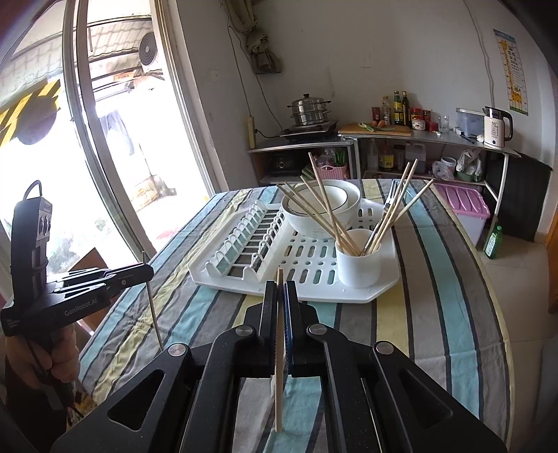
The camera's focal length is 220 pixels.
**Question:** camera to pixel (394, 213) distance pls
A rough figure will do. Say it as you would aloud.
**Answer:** Two hundred forty-six millimetres.

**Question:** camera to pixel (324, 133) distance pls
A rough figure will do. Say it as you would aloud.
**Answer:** One thousand two hundred eleven millimetres.

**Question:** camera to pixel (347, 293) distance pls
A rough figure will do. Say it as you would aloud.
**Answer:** Two hundred eighty-five millimetres.

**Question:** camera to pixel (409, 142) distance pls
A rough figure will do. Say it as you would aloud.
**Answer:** One thousand one hundred seventy-two millimetres.

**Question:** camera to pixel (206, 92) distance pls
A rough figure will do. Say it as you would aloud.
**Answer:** One thousand thirty-six millimetres.

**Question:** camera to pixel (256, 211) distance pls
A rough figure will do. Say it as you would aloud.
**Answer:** Five hundred thirty-six millimetres.

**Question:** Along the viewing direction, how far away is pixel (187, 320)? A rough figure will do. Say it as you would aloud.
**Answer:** Three hundred nineteen millimetres.

